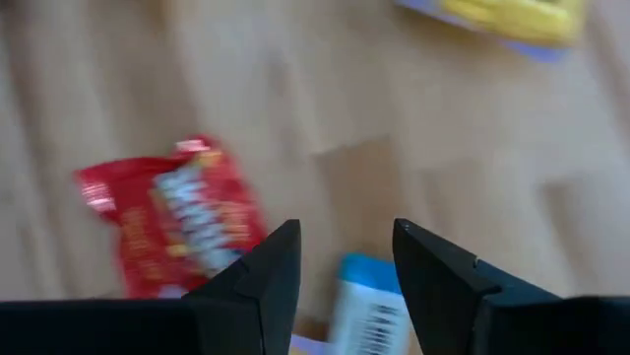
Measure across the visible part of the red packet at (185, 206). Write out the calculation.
Real size ≈ 6.1 cm
Edges: (117, 238), (243, 180)
Size in the image = √((243 − 117)² + (238 − 180)²) = 139 px
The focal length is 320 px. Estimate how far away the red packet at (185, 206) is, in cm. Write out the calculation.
Depth = focal length × real size ÷ size in the image = 320 × 6.1 ÷ 139 = 14.0 cm
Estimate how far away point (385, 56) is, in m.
0.147
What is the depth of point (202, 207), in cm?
13.4
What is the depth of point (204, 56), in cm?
15.1
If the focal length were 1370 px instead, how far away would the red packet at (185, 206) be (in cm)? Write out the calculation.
Depth = focal length × real size ÷ size in the image = 1370 × 6.1 ÷ 139 = 60.1 cm
